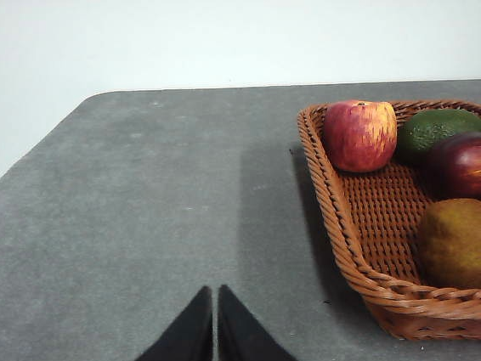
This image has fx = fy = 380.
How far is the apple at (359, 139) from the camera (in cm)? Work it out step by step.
True size: about 6.8 cm
Edges: (359, 100), (359, 172)
Size in the image = 172 - 100 = 72 px
Distance = focal length * true size / size in the image = 380 * 6.8 / 72 = 35.9 cm
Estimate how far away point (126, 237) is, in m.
0.343
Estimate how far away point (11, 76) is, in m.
0.709
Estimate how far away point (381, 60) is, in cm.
68.1
